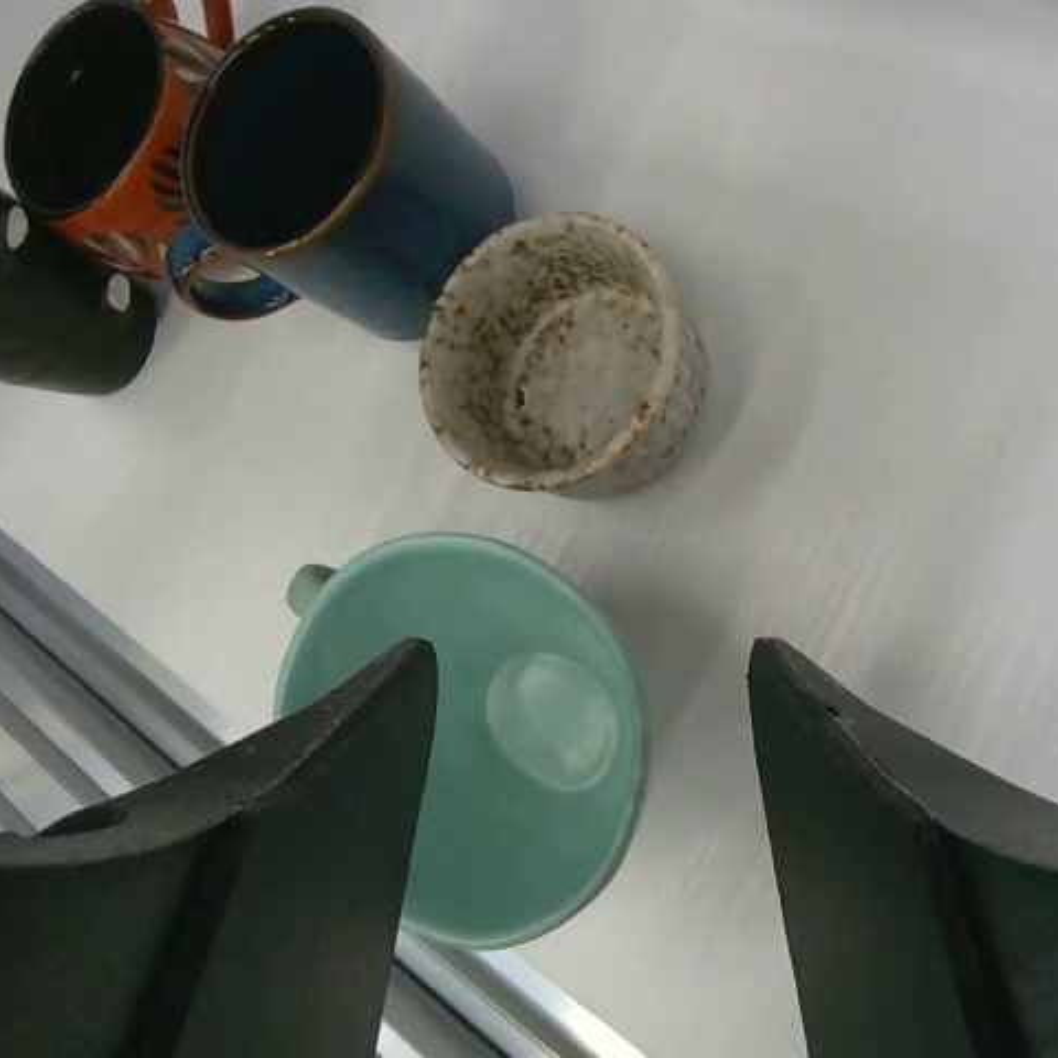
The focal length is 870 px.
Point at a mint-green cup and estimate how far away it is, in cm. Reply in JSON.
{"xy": [514, 818], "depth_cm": 21.3}
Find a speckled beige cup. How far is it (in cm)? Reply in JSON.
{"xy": [563, 355], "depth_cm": 25.1}
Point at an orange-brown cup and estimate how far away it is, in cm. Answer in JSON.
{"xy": [95, 113], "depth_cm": 29.6}
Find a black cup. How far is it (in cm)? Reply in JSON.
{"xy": [7, 289], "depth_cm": 26.7}
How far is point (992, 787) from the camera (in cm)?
8.6
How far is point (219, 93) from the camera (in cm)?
21.7
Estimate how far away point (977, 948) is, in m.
0.06
